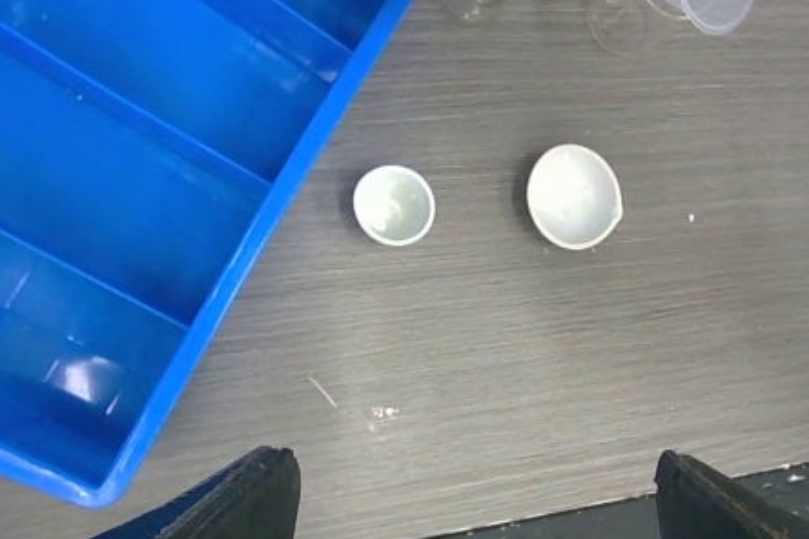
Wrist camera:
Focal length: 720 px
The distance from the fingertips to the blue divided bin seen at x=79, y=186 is 34.0 centimeters.
